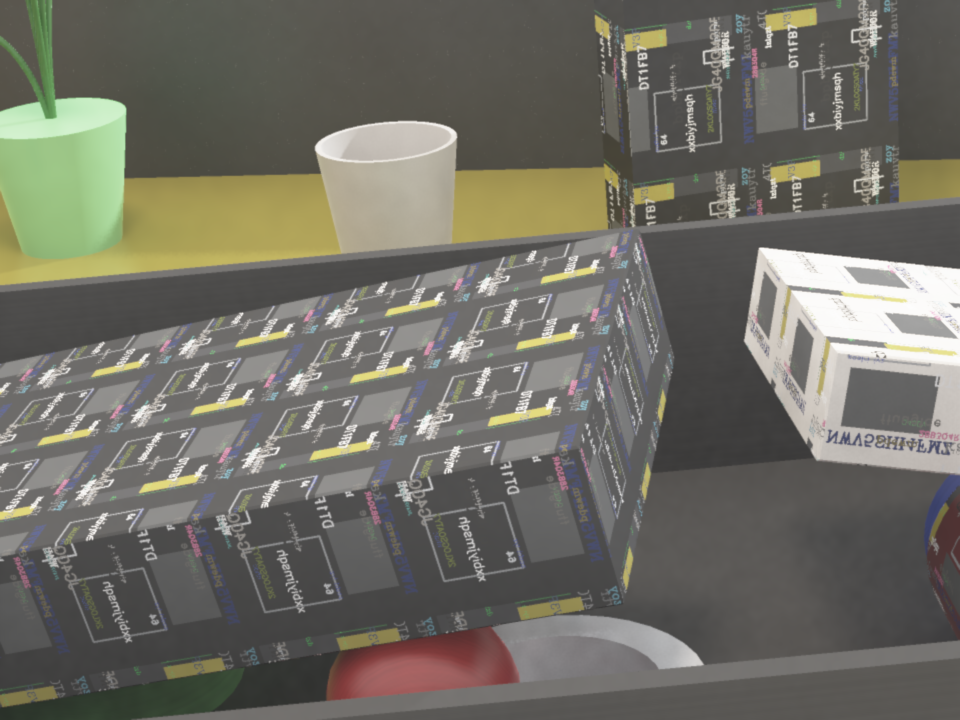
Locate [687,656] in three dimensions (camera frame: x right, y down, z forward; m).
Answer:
(0.076, 0.109, 0.811)

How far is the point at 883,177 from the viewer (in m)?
1.300

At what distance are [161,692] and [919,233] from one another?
15.54 inches

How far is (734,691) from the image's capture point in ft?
2.009

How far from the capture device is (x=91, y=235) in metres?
1.390

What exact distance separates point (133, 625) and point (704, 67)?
630 millimetres

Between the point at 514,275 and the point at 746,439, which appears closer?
the point at 514,275

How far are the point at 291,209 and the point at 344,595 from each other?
769 mm

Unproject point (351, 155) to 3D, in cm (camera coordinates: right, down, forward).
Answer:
(-7.5, -11.9, 127.9)

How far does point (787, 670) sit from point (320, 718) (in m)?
0.130

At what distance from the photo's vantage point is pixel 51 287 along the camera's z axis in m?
0.970

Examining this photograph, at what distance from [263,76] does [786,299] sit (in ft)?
2.384

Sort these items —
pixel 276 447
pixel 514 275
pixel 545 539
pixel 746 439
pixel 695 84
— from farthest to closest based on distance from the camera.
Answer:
1. pixel 695 84
2. pixel 746 439
3. pixel 514 275
4. pixel 276 447
5. pixel 545 539

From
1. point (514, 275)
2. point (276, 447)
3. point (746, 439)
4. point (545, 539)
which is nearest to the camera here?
point (545, 539)

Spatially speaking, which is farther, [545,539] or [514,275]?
[514,275]

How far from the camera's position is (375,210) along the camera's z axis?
48.25 inches

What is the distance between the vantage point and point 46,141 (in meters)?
1.350

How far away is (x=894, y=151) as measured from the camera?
129.6cm

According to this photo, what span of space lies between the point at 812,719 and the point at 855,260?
33.0cm

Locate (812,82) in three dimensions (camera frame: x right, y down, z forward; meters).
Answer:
(0.191, -0.160, 1.268)

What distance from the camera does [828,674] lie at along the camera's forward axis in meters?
0.612

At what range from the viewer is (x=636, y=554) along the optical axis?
0.942 m
